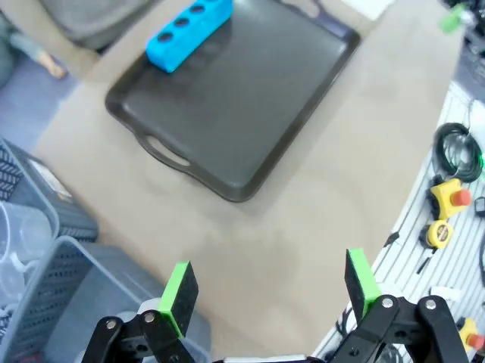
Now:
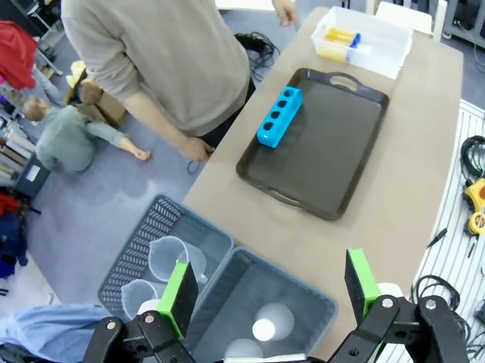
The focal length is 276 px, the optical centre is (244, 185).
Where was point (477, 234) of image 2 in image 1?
[434, 248]
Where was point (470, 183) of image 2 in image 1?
[441, 180]
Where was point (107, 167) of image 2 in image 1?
[21, 85]
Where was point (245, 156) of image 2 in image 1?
[124, 79]
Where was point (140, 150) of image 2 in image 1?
[55, 68]
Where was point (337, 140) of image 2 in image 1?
[270, 76]
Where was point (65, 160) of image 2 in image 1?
out of view
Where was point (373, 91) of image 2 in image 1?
[339, 25]
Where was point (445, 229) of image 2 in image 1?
[397, 232]
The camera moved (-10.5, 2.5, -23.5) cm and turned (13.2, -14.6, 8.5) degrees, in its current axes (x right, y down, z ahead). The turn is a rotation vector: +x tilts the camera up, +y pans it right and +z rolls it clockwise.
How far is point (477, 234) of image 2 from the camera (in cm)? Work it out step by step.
Same point in image 1: (434, 248)
Lens distortion: too large to triangulate
Depth ≈ 58.1 cm
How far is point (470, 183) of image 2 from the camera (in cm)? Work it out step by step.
Same point in image 1: (441, 180)
Lens distortion: too large to triangulate
Depth ≈ 63.3 cm
